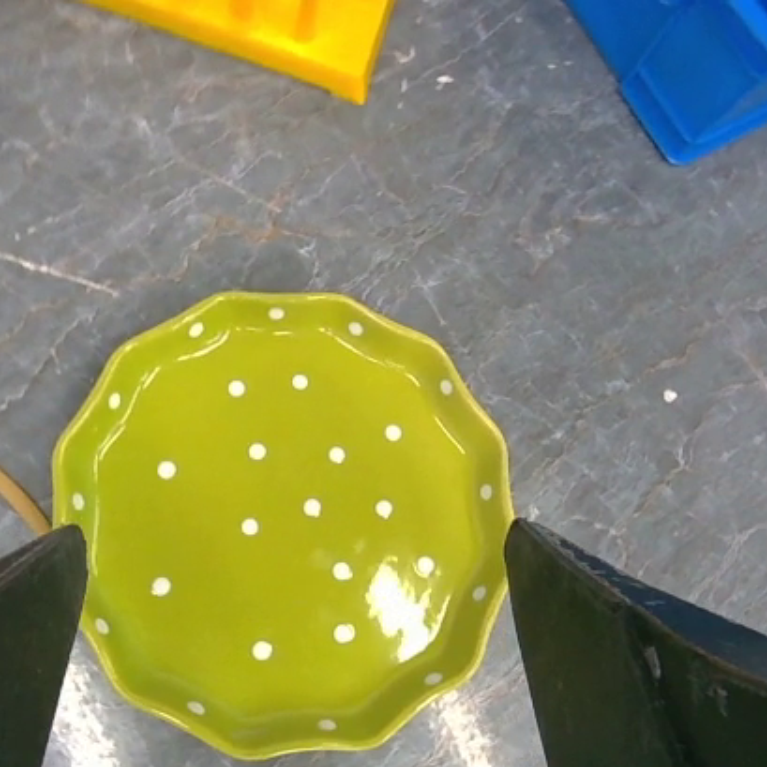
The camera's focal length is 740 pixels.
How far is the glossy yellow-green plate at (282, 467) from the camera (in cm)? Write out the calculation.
Real size ≈ 18.9 cm
Opposite edges: (283, 295), (283, 752)
Size in pixels = 752 - 295 = 457 px
Distance = focal length * real size / size in pixels = 740 * 18.9 / 457 = 30.6 cm
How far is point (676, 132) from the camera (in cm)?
38.4
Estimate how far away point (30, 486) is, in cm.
31.3
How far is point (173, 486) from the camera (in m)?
0.312
